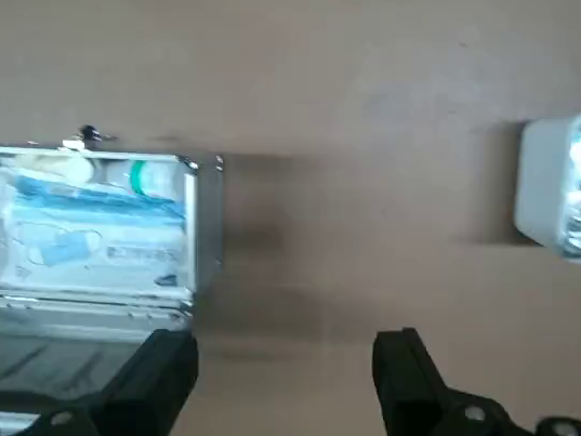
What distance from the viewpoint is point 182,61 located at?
0.511 m

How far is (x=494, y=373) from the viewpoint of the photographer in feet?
1.811

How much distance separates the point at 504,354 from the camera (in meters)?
0.545

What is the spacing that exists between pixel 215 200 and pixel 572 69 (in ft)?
1.478

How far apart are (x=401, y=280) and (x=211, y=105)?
328mm

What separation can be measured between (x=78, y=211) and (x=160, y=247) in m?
0.095

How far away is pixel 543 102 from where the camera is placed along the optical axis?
0.478 m

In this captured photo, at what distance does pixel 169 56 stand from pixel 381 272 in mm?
378

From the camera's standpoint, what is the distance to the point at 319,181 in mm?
524

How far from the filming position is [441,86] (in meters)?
0.486

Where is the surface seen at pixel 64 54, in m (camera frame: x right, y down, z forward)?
(-0.279, -0.203, 0.524)

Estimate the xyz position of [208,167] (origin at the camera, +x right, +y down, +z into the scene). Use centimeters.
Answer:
(-9.0, -5.6, 46.4)

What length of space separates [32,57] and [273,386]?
1.736ft

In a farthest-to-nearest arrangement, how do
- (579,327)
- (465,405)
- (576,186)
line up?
1. (579,327)
2. (576,186)
3. (465,405)

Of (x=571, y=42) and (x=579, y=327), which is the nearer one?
(x=571, y=42)

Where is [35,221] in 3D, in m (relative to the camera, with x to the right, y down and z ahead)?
(-0.270, 0.003, 0.455)

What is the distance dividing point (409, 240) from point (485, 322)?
152 millimetres

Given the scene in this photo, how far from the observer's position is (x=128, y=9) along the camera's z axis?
50.5cm

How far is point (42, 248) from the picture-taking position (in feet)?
1.505

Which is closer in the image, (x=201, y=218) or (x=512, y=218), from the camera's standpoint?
(x=201, y=218)

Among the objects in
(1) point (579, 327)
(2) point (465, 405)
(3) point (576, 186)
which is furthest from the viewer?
(1) point (579, 327)

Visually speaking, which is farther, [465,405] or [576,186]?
[576,186]

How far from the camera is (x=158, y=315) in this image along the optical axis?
46.0 cm
